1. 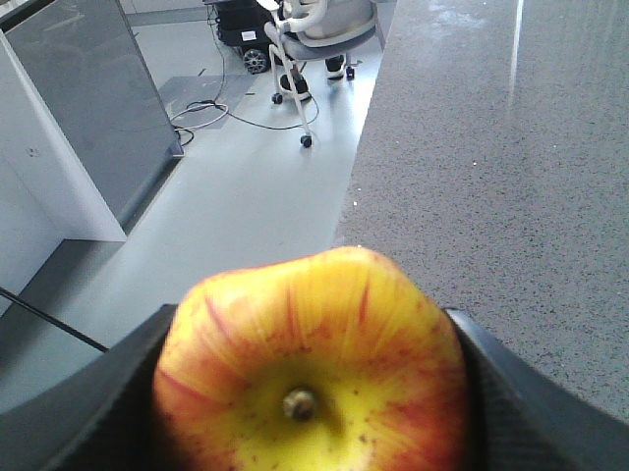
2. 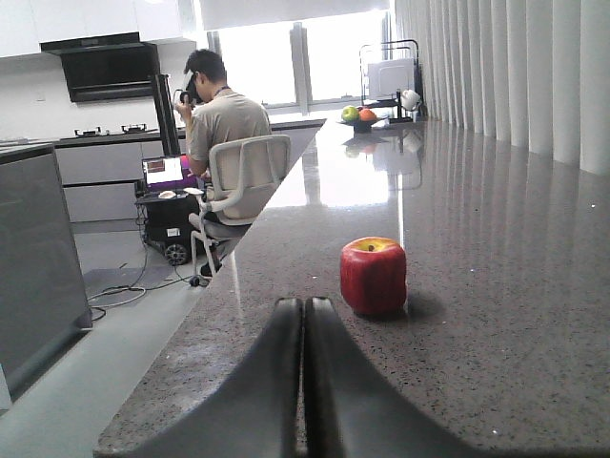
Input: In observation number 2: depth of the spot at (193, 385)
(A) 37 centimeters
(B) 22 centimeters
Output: (A)
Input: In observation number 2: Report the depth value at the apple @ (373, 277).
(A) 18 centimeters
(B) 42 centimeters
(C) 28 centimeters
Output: (B)
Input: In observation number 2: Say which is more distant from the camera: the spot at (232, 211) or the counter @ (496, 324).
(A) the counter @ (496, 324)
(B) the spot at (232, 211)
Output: (B)
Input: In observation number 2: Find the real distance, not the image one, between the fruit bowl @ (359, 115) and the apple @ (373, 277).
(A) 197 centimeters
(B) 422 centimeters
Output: (A)
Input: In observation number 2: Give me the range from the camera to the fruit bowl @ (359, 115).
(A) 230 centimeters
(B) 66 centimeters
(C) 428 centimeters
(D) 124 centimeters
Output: (A)
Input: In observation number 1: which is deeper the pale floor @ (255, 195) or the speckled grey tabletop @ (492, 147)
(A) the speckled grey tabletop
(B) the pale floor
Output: (B)
